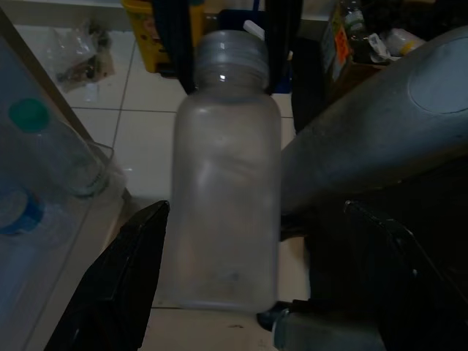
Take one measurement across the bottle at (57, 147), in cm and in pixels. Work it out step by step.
Real size ~ 13.6 cm
Edges: (18, 101), (97, 194)
Apparent size = sqrt((97 - 18)**2 + (194 - 101)**2) = 122 px
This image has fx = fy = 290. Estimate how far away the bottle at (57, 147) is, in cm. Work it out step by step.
Depth = focal length * real size / apparent size = 290 * 13.6 / 122 = 32.3 cm
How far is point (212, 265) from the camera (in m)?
0.126
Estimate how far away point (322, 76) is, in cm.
88.5
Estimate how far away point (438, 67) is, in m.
0.191
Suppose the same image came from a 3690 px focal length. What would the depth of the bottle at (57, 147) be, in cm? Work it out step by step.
Depth = focal length * real size / apparent size = 3690 * 13.6 / 122 = 411.3 cm
